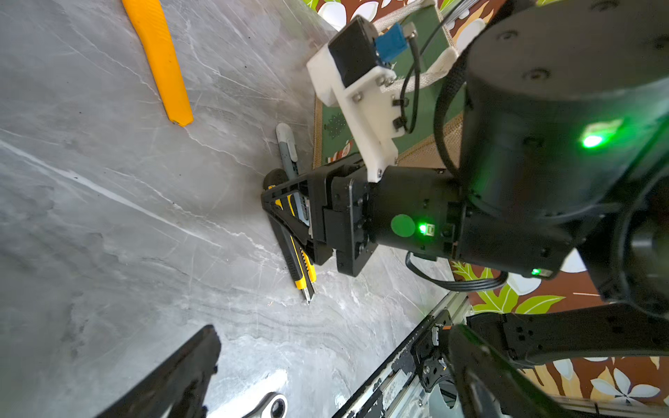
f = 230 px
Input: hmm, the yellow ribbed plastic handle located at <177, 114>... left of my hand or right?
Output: left
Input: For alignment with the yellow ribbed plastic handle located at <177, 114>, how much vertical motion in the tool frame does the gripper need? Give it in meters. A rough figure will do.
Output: up: 0.06
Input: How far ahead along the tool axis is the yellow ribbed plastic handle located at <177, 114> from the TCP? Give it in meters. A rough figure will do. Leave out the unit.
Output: 0.19
